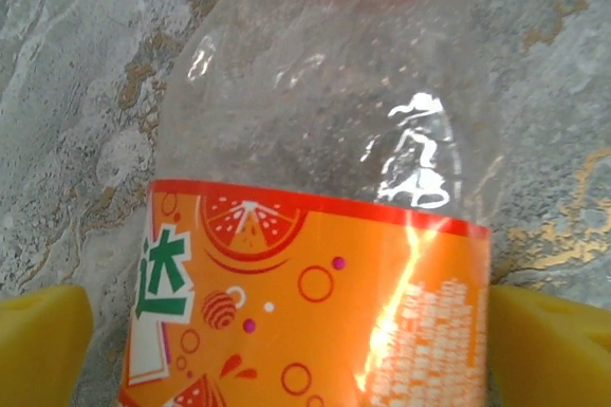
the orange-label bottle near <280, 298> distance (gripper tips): 5 centimetres
